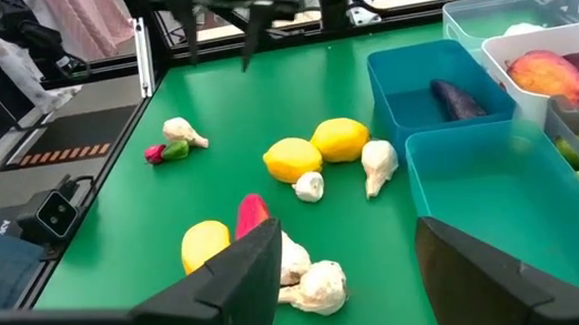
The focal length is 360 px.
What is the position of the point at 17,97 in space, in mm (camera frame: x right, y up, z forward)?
(-2023, 484, 2806)

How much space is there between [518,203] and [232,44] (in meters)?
0.62

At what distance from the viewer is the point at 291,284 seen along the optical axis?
313 millimetres

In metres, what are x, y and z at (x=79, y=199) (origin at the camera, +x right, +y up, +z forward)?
(-0.278, -0.049, 0.490)

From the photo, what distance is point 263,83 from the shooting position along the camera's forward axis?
646mm

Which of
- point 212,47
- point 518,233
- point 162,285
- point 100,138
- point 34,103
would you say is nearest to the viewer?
point 518,233

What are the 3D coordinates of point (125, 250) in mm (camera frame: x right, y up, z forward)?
(-182, -98, 408)

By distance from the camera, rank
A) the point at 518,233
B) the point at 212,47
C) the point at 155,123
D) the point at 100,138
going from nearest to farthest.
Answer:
the point at 518,233, the point at 155,123, the point at 212,47, the point at 100,138

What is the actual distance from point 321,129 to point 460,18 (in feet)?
1.19

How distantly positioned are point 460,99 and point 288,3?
24.0 centimetres

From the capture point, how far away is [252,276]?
0.07 meters

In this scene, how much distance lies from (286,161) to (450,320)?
0.33 metres

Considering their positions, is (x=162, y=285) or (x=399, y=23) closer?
(x=162, y=285)

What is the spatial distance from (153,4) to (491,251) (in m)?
0.47

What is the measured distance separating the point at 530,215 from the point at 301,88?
391mm

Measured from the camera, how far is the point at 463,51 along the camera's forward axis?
18.40 inches

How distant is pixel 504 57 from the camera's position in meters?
0.44

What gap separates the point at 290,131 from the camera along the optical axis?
1.698ft

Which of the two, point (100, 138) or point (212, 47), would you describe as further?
point (100, 138)

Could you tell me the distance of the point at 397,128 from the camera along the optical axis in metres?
0.37

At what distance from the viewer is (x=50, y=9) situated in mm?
3157

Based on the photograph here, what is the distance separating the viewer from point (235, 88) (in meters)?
0.65

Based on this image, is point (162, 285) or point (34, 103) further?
point (34, 103)
